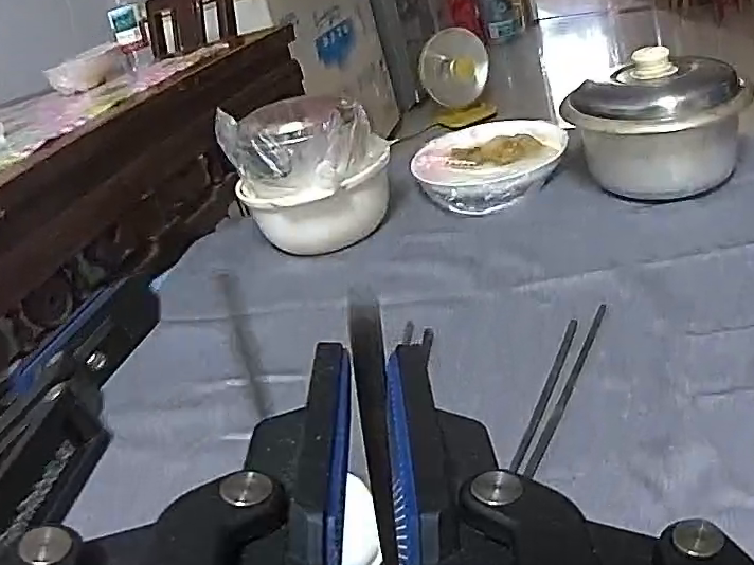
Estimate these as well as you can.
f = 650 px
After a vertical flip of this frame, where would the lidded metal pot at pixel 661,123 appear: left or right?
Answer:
right
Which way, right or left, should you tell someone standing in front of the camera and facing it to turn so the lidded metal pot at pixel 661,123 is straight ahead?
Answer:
left
